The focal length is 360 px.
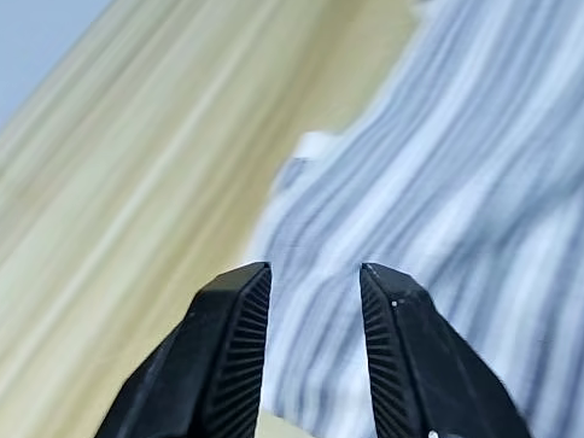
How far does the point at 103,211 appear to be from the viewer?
0.32 m

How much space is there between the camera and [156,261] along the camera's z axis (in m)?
0.24

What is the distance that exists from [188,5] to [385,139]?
432 millimetres

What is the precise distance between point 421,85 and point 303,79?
0.10 m

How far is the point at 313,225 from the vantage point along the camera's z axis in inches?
7.27

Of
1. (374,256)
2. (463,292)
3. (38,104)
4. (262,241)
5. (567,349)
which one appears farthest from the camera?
(38,104)

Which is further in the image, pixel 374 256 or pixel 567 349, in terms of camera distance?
pixel 374 256

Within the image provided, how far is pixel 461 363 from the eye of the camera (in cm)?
5.6

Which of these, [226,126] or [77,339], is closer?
[77,339]

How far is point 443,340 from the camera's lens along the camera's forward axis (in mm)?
60

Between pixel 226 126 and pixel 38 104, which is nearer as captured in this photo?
pixel 226 126

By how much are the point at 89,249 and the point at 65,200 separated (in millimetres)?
105

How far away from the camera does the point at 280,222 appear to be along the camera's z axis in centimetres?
19.9

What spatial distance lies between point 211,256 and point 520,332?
6.31 inches

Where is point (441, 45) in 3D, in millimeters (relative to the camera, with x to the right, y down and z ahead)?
(85, -99, 213)

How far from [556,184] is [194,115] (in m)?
0.28

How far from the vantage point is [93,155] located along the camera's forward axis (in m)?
0.40

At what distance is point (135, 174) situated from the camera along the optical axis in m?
0.33

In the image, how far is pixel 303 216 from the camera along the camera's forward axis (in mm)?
192

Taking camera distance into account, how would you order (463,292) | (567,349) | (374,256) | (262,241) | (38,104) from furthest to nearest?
(38,104), (262,241), (374,256), (463,292), (567,349)

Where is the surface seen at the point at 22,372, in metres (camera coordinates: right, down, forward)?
(-0.178, 0.102, 0.250)

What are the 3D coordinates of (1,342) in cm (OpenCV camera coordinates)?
(-21.7, 9.3, 28.7)
